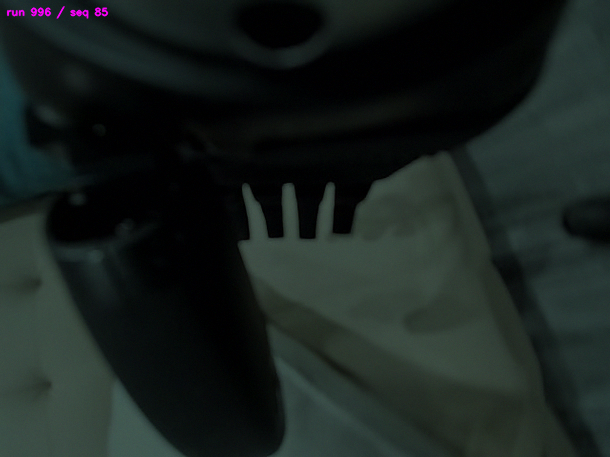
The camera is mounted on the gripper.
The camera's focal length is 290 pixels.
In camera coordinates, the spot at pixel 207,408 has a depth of 8.4 cm.
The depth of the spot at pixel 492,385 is 22.6 cm.
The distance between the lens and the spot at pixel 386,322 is 25.7 cm.
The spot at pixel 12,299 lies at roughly 52.4 cm from the camera.
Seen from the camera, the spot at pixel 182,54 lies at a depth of 4.2 cm.
